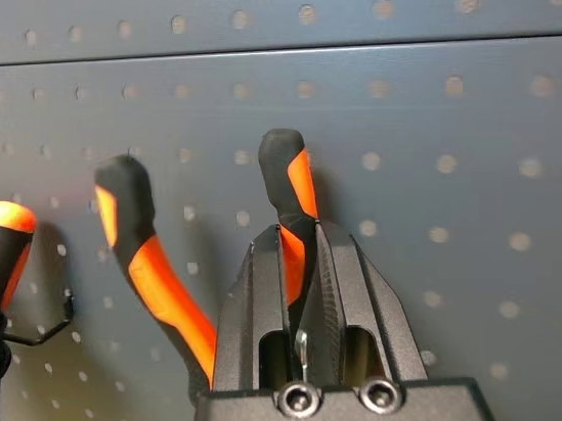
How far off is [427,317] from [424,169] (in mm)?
55

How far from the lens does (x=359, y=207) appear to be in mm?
155

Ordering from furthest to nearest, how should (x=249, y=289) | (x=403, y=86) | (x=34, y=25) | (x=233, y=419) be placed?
(x=34, y=25)
(x=403, y=86)
(x=249, y=289)
(x=233, y=419)

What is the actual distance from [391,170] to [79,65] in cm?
15.7

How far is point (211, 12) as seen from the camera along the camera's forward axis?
6.42 inches

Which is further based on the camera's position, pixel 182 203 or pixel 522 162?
pixel 182 203

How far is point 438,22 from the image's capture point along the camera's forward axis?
134 millimetres

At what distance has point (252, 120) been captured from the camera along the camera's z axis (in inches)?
6.54

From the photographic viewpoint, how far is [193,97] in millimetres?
175

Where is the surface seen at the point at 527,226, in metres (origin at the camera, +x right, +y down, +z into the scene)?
(0.082, 0.005, 0.134)

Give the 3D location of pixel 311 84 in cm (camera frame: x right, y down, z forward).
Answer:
(1.2, -4.8, 15.5)

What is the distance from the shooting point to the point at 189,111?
0.580ft

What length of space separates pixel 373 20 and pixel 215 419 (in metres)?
0.134

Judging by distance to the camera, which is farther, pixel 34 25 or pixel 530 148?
pixel 34 25

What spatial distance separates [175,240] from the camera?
0.189 metres

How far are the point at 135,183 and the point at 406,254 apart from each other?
0.098 meters

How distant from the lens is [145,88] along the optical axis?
18.4 centimetres

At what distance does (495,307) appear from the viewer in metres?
0.141

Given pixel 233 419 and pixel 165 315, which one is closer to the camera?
pixel 233 419

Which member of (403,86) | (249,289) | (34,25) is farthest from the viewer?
(34,25)

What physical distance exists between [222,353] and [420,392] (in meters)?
0.038

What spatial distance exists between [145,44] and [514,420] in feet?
0.691

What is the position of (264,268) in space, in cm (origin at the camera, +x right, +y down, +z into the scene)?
(-0.4, 1.5, 10.3)
